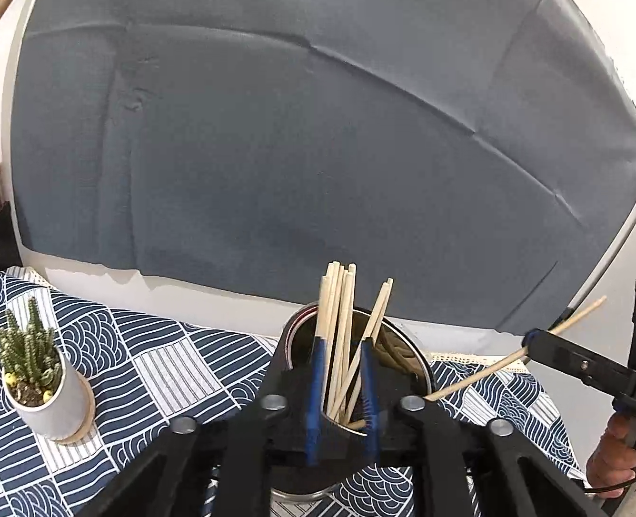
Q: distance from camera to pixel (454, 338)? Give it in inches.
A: approx. 20.0 inches
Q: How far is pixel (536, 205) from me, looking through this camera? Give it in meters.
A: approx. 0.345 meters
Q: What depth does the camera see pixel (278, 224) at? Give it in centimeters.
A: approx. 32.2 centimeters
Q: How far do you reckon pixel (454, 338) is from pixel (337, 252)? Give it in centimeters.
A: approx. 32.8 centimeters
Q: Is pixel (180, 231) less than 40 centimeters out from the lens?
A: yes
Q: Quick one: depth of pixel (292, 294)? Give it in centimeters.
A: approx. 38.9 centimeters
